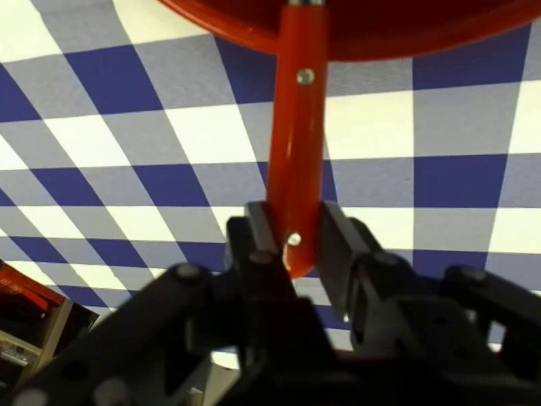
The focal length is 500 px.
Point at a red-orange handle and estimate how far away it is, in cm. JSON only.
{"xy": [303, 45], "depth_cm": 14.6}
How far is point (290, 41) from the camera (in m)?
0.148
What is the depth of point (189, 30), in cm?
22.6
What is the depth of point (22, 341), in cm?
184.7
